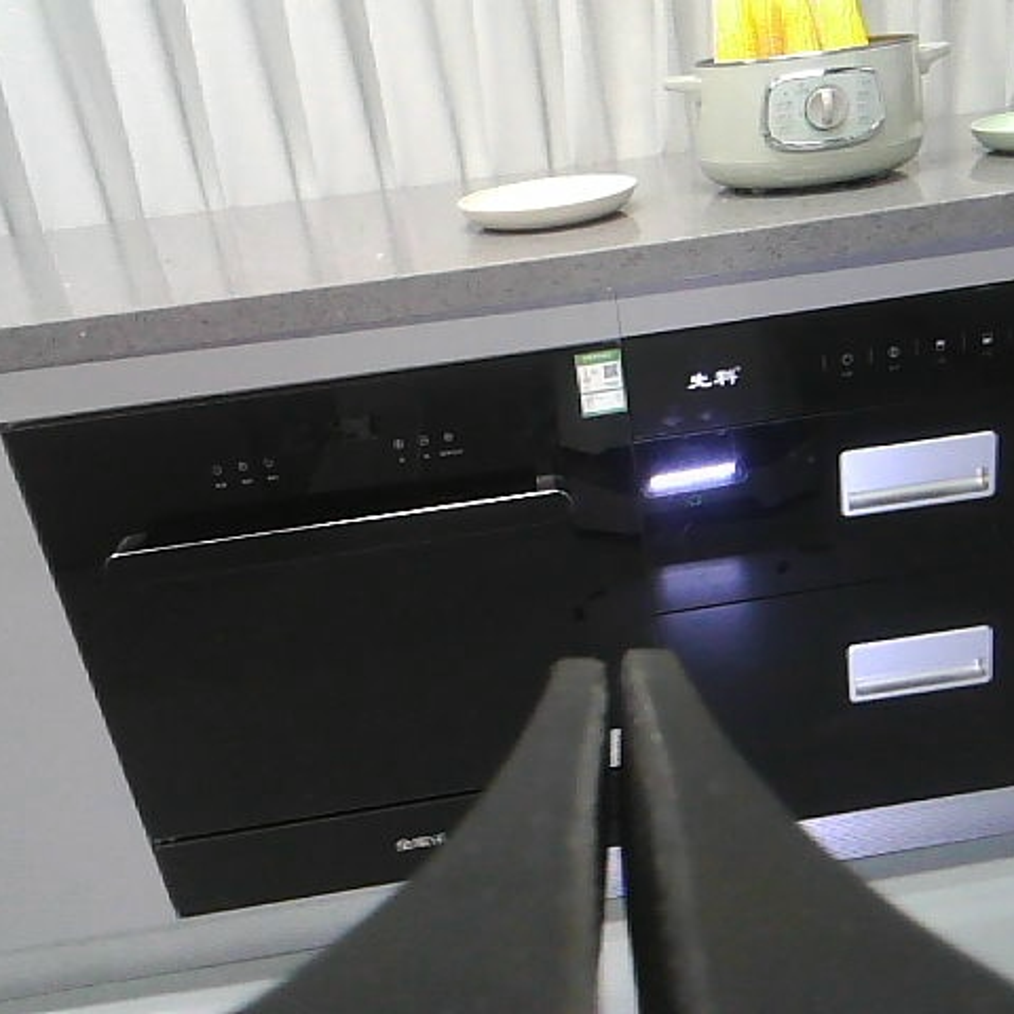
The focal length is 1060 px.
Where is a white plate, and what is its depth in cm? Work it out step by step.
Location: (565, 210)
Opposite edges: (464, 213), (629, 192)
Span in the image = sqrt((629 - 464)^2 + (213 - 192)^2) = 166 px
Physical span ≈ 17.1 cm
Distance from the camera = focal length * physical span / span in the image = 1060 * 17.1 / 166 = 109.2 cm
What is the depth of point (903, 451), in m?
1.085
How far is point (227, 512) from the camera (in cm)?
103.8
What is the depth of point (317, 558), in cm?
105.3
